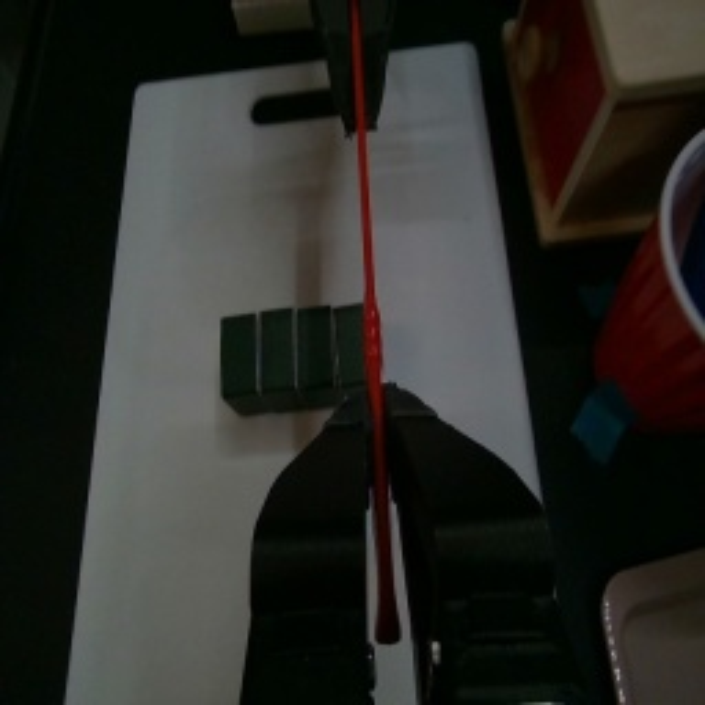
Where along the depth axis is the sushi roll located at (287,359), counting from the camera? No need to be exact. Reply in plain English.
In camera coordinates, the sushi roll located at (287,359) has a depth of 22 cm.

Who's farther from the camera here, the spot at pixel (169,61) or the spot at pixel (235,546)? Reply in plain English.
Of the spot at pixel (169,61) and the spot at pixel (235,546), the one sitting further away is the spot at pixel (169,61).

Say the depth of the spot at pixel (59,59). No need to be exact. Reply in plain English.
The spot at pixel (59,59) lies at roughly 33 cm from the camera.

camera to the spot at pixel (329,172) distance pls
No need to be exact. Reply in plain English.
Seen from the camera, the spot at pixel (329,172) lies at a depth of 29 cm.

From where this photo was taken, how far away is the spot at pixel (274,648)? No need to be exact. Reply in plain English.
In camera coordinates, the spot at pixel (274,648) has a depth of 7 cm.

